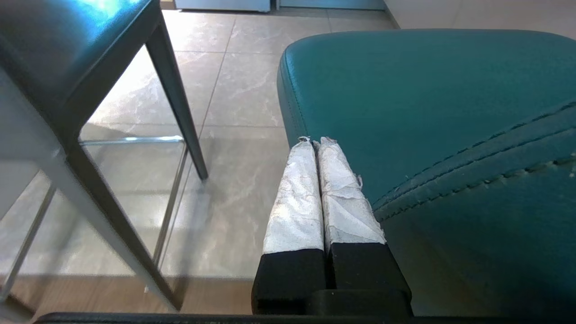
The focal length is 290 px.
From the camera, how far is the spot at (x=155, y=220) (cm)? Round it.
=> 89 centimetres from the camera.
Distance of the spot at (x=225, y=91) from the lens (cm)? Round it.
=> The depth is 134 centimetres.
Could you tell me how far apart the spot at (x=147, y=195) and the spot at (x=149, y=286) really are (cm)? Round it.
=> Close to 41 centimetres.
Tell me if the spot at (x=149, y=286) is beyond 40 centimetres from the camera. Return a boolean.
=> true
